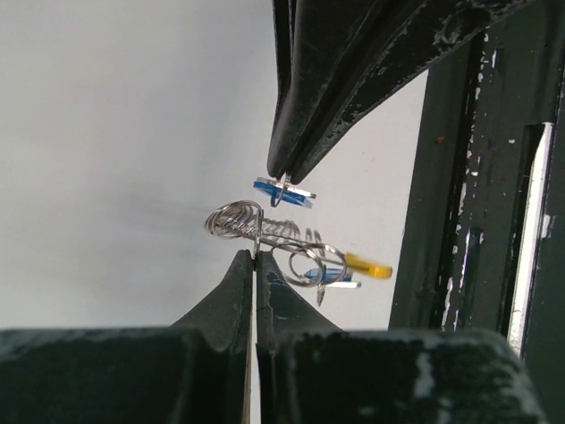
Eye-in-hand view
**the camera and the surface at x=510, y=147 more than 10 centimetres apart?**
yes

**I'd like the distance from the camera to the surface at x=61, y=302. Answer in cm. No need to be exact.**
Estimated at 39 centimetres.

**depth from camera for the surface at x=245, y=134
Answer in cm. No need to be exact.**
It's roughly 37 centimetres from the lens.

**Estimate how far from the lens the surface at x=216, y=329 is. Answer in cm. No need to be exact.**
8 centimetres or so.

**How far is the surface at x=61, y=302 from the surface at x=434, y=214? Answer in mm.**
Roughly 380 millimetres in a straight line.

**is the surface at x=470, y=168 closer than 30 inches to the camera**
yes

